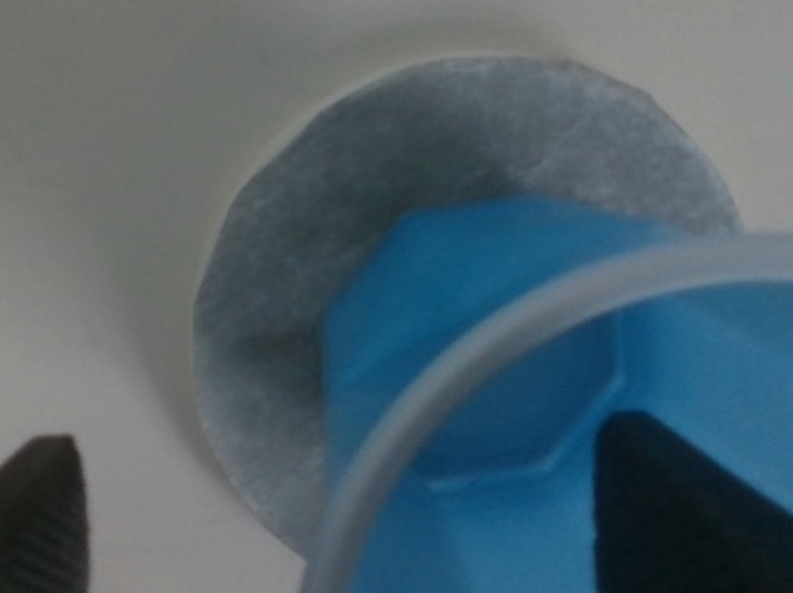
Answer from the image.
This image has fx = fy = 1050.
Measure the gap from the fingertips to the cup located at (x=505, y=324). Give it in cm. 5.0 cm
